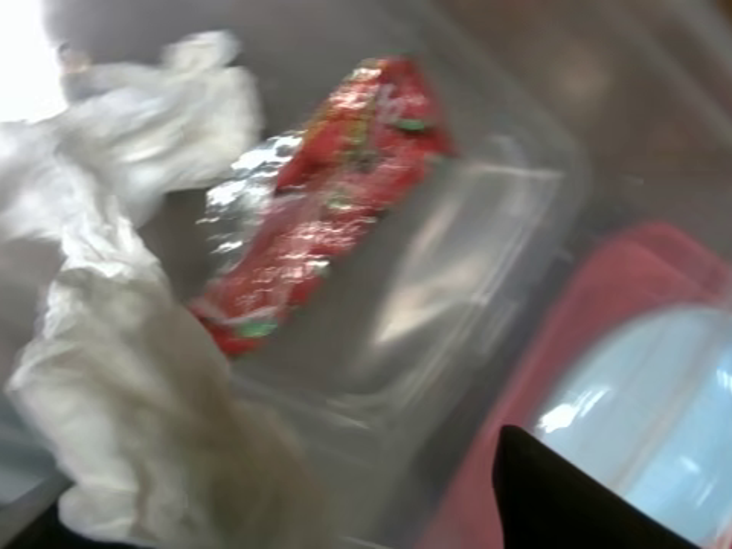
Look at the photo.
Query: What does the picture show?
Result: A blurry close-up shows a shiny red wrapper in a clear plastic container, with crumpled white tissue on the left and a pink object with a pale blue, glossy part on the right.
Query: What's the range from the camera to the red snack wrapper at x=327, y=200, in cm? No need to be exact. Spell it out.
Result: Twenty centimetres.
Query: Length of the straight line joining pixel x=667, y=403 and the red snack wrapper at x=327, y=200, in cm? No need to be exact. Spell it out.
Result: Twenty-six centimetres.
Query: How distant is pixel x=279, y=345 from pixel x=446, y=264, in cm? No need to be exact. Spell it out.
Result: Nine centimetres.
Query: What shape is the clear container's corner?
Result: The clear container's corner is rounded.
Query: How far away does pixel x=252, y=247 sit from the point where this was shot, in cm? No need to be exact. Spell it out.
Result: Nineteen centimetres.
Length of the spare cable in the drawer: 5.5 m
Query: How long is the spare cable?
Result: 5.5 m
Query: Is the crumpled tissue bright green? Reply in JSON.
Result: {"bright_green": false, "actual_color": "white"}
